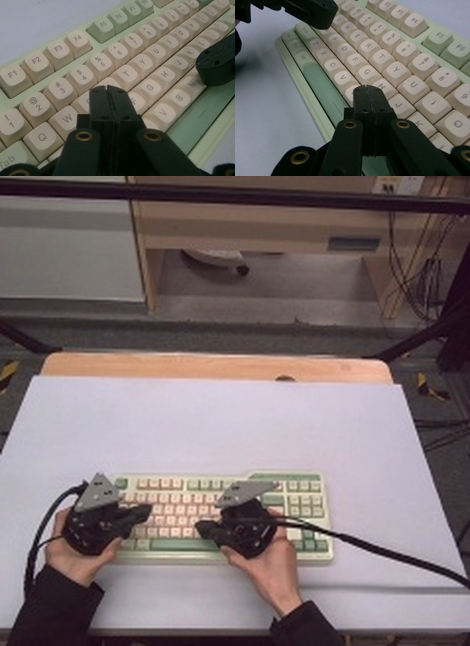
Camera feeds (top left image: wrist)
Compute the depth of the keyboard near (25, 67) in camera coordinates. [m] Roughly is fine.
0.13m
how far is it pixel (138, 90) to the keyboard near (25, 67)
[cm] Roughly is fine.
8cm
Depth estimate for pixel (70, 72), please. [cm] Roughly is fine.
14cm
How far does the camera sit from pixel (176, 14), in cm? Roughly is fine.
21cm
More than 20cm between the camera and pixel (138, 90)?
no
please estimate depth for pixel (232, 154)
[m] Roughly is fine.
0.17m
